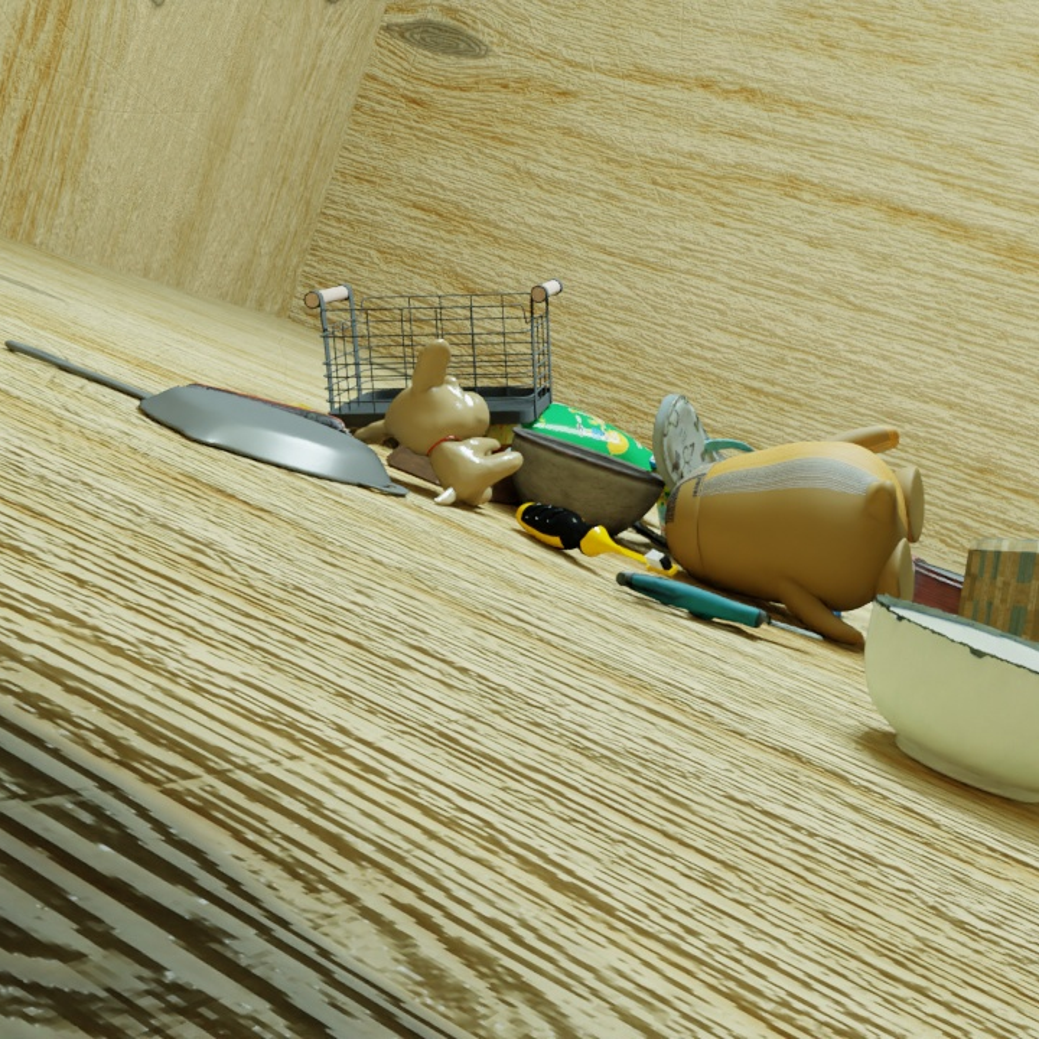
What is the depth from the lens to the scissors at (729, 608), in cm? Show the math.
Edges: (619, 574), (818, 639)
Physical size across the line of sight ~ 14.2 cm
Size in the image = sqrt((818 - 619)**2 + (639 - 574)**2) = 209 px
Focal length ~ 1320 px
Depth = focal length * physical size / size in the image = 1320 * 14.2 / 209 = 89.7 cm
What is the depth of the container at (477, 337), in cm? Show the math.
Edges: (304, 298), (559, 292)
Physical size across the line of sight ~ 26.0 cm
Size in the image = sqrt((559 - 304)**2 + (298 - 292)**2) = 255 px
Depth = focal length * physical size / size in the image = 1320 * 26.0 / 255 = 134.6 cm
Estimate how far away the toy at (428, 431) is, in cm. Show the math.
Edges: (403, 389), (509, 476)
Physical size across the line of sight ~ 11.0 cm
Size in the image = sqrt((509 - 403)**2 + (476 - 389)**2) = 137 px
Depth = focal length * physical size / size in the image = 1320 * 11.0 / 137 = 106.0 cm
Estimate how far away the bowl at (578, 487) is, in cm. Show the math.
Edges: (512, 442), (662, 493)
Physical size across the line of sight ~ 13.9 cm
Size in the image = sqrt((662 - 512)**2 + (493 - 442)**2) = 158 px
Depth = focal length * physical size / size in the image = 1320 * 13.9 / 158 = 116.1 cm
